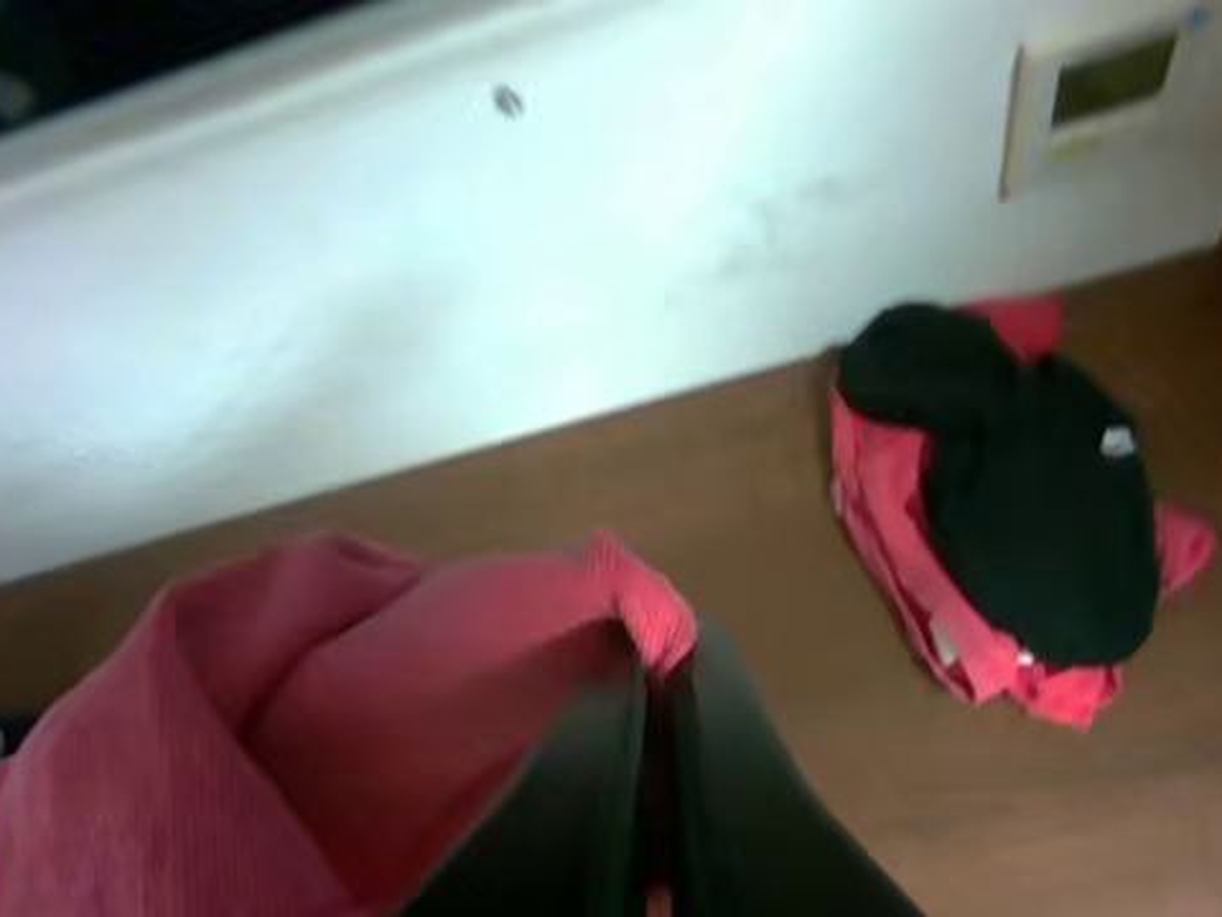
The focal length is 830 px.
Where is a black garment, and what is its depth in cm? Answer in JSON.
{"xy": [1034, 487], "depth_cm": 59.5}
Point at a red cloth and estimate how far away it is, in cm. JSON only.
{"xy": [973, 658], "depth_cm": 56.2}
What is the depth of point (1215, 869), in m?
0.501
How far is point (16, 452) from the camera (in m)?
0.722
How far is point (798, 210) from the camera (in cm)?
64.4
